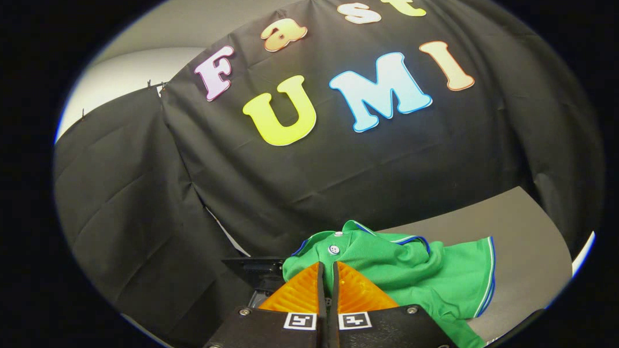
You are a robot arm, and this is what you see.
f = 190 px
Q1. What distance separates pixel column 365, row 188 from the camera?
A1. 811 mm.

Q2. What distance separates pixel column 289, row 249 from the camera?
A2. 943 mm.

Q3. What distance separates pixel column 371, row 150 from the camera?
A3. 766 mm.

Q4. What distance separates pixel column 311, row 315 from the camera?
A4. 64 mm.

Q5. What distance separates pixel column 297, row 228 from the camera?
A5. 912 mm.

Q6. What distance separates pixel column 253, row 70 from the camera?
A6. 775 mm.

